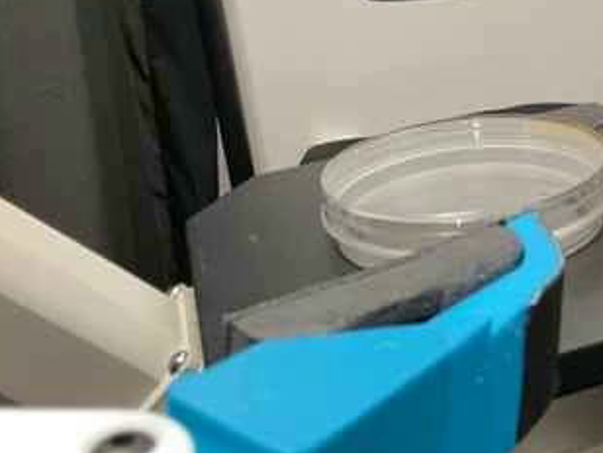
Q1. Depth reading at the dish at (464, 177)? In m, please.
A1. 0.284

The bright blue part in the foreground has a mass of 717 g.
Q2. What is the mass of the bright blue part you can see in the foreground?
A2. The bright blue part has a mass of 717 g.

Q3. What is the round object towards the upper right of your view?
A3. A clear petri dish

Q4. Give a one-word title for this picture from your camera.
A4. Dish

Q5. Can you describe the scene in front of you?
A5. A clear, round, shallow dish rests on a dark grey surface, with a bright blue piece holding a grey pad angled in front of it. Pale, beam-like parts come in from the left, and behind everything are a dark hanging material and a large off-white surface.

